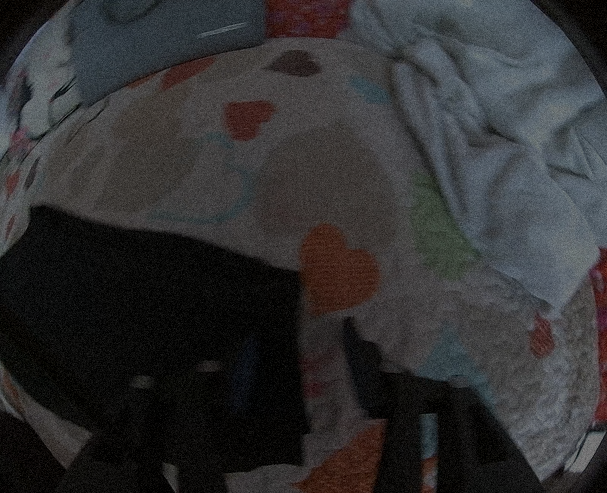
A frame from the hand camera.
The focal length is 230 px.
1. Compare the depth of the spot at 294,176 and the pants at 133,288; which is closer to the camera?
Of the pants at 133,288 and the spot at 294,176, the one nearer the lens is the pants at 133,288.
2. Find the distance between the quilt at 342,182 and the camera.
The z-distance from the camera to the quilt at 342,182 is 16.8 cm.
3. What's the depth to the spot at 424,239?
The camera sees the spot at 424,239 at a depth of 15.2 cm.
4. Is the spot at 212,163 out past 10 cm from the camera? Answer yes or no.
Yes.
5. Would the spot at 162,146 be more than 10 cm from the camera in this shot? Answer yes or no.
Yes.
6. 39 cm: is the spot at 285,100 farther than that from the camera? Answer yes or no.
No.
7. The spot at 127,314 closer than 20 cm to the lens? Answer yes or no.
Yes.
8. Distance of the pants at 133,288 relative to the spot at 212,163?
As the crow flies, the spot at 212,163 to the pants at 133,288 is 11.8 cm.
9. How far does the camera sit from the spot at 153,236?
From the viewpoint of this photo, the spot at 153,236 is 14.6 cm away.
